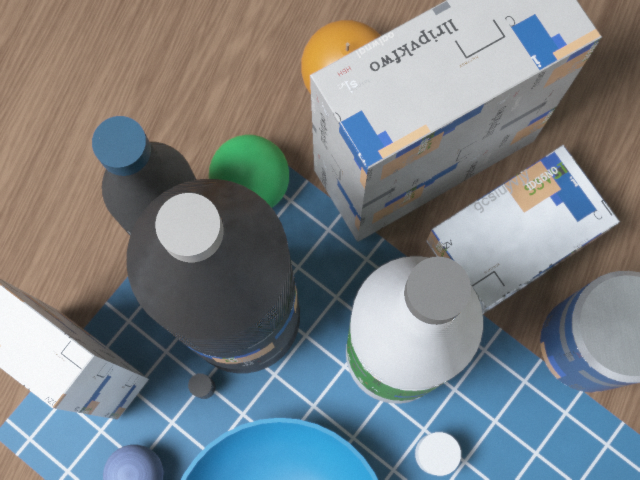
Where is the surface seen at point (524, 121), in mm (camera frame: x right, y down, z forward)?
(143, -83, 704)

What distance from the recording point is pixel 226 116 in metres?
0.80

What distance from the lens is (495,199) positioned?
74.5cm

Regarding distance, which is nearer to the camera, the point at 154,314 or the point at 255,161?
the point at 154,314

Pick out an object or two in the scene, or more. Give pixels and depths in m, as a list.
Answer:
- cap (201,386): 0.731 m

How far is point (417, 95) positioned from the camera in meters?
0.59

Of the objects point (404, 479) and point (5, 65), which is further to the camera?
point (5, 65)

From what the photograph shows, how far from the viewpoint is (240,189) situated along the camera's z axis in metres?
0.54

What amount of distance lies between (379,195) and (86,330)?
26.0 centimetres

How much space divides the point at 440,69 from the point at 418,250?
0.22 metres

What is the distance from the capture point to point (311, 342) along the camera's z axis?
0.77 metres

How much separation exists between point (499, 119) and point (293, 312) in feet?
0.61

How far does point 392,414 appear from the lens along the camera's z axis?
75.3 centimetres

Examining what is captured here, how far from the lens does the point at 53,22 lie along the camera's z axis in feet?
2.70

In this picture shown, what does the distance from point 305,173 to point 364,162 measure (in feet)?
0.70

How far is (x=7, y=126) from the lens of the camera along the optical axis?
2.637 ft

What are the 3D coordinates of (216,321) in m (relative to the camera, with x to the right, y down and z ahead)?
(-0.054, 0.042, 0.523)

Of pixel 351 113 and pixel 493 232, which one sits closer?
pixel 351 113
